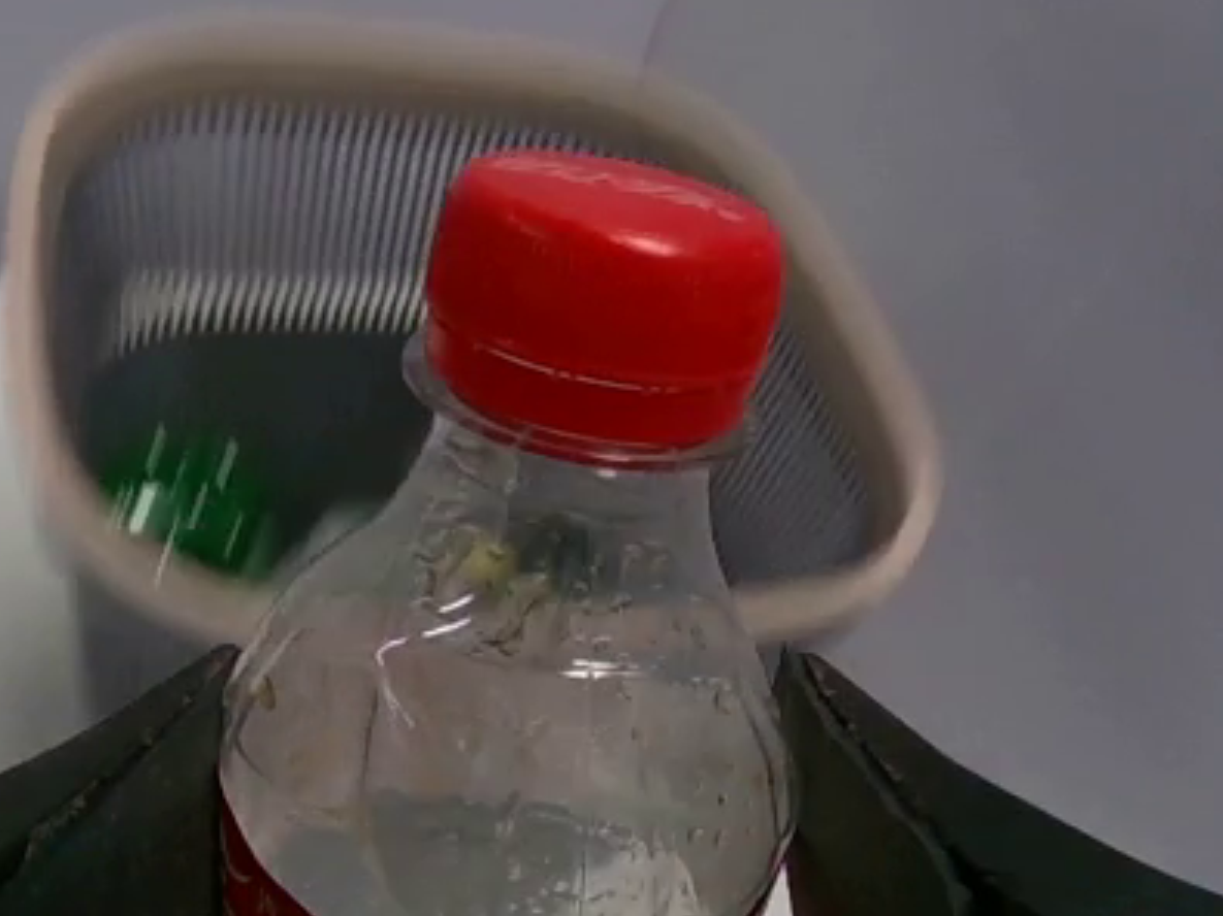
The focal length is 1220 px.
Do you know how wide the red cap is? 29 mm.
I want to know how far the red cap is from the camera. 95 mm.
